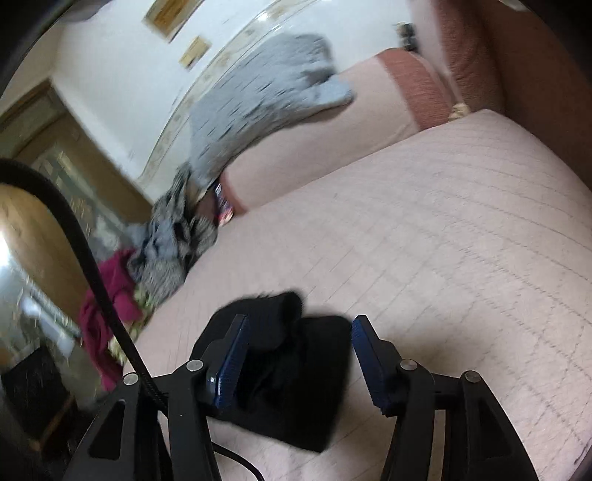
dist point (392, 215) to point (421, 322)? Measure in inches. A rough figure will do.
Approx. 6 in
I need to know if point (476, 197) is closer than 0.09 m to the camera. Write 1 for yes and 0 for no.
0
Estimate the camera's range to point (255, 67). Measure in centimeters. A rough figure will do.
Approx. 48 cm
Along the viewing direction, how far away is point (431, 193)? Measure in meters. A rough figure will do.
Approx. 0.25 m
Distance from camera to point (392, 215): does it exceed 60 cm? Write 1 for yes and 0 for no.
0
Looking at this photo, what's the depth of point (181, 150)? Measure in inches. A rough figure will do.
Approx. 39 in
